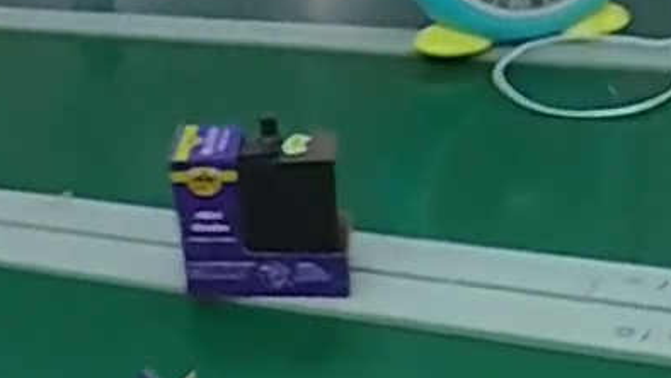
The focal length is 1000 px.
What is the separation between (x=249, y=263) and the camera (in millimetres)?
606

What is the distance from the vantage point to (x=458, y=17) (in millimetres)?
929

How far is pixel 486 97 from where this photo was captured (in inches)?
37.69

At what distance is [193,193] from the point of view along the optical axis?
23.25 inches

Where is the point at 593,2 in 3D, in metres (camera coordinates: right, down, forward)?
(0.234, -0.170, 0.937)

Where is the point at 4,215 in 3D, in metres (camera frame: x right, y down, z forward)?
(-0.243, 0.019, 0.717)

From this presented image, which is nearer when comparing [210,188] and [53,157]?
[210,188]

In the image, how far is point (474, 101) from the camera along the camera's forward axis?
968 millimetres

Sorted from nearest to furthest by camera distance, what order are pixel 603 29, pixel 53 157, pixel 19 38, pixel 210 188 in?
1. pixel 210 188
2. pixel 603 29
3. pixel 19 38
4. pixel 53 157

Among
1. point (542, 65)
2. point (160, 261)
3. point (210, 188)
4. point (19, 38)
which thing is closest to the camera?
point (210, 188)

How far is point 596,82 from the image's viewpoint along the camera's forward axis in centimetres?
88.3

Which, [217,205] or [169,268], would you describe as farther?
[169,268]

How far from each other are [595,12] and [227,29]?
0.352 meters

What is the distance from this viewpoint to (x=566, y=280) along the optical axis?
63.7cm

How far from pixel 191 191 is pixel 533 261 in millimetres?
227

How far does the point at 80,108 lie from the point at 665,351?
1.224 m

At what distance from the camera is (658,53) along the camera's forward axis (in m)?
0.897

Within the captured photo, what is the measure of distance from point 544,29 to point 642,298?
384mm

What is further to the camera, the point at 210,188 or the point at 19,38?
the point at 19,38

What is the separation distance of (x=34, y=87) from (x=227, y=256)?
1023 millimetres

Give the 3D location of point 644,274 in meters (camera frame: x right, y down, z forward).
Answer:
(0.189, 0.053, 0.627)

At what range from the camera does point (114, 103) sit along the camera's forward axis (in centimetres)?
159.5

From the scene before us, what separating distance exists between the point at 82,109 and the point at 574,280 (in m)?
1.156
